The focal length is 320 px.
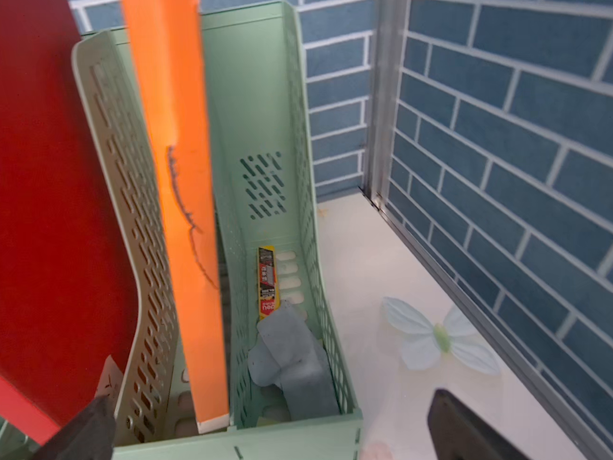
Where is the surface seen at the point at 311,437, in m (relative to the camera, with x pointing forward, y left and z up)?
(0.205, -0.001, -0.122)

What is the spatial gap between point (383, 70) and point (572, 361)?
377 millimetres

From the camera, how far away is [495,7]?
12.68 inches

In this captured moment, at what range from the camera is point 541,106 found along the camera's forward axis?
306 millimetres

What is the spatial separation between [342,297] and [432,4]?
339mm

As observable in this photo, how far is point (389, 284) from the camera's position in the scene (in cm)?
41.1

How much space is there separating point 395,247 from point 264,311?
0.681ft

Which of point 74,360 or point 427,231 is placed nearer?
point 74,360

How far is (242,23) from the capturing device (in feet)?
0.948

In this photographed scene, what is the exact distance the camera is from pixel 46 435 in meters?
0.158

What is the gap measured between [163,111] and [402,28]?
440 millimetres

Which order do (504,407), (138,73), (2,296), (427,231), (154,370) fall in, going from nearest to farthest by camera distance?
(138,73) → (2,296) → (154,370) → (504,407) → (427,231)

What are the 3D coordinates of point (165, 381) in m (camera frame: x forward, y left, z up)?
(0.287, 0.134, -0.134)

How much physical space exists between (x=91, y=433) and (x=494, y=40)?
40.9 cm

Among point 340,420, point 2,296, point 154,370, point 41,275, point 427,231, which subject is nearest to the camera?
point 2,296

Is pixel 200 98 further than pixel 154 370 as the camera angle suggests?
No

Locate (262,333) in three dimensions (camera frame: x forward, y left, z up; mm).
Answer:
(329, 47, -100)

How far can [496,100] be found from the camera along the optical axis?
344 millimetres

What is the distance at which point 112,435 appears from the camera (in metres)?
0.086

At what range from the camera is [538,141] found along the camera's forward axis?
316mm

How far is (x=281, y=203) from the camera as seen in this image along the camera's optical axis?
40.9cm

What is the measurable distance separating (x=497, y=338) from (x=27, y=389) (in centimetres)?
45.2

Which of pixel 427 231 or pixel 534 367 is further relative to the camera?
pixel 427 231
